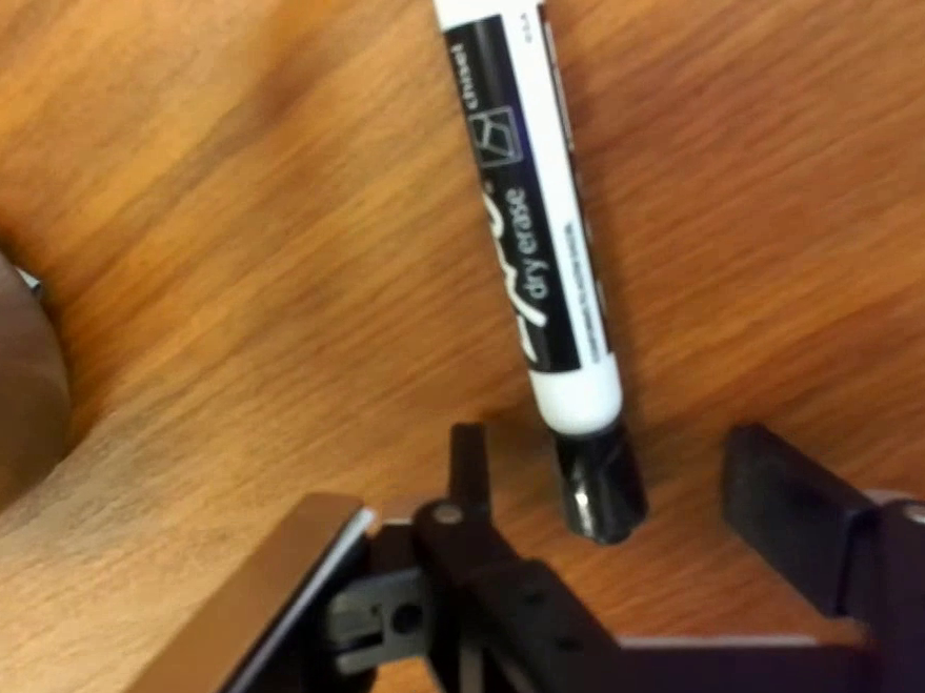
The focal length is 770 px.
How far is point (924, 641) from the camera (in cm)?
8.4
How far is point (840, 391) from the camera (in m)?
0.167
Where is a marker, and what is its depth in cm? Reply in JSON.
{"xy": [499, 35], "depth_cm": 13.4}
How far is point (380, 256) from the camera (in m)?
0.173
